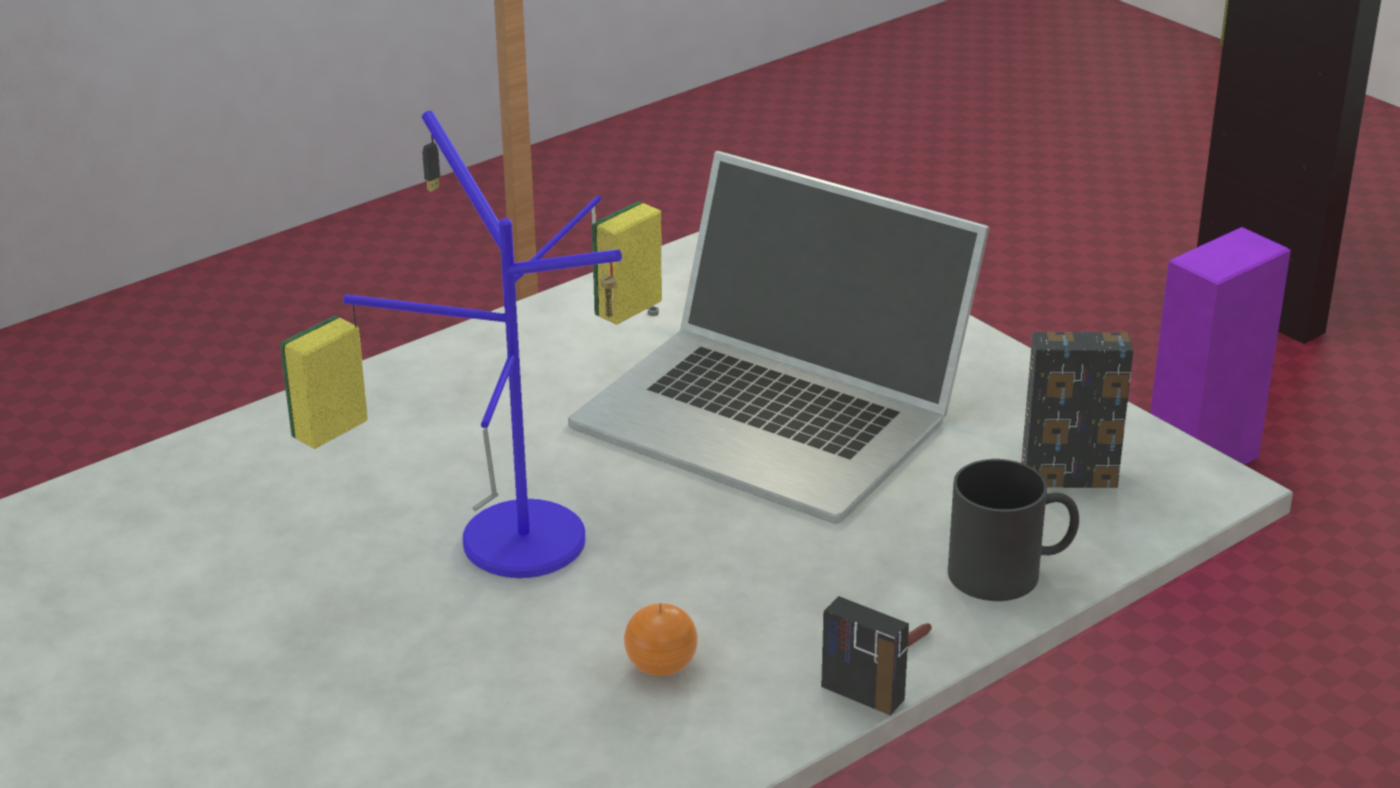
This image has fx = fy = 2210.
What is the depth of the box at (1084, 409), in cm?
232.1
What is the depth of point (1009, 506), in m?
2.215
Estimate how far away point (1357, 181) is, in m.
4.931
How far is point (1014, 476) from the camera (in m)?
2.194
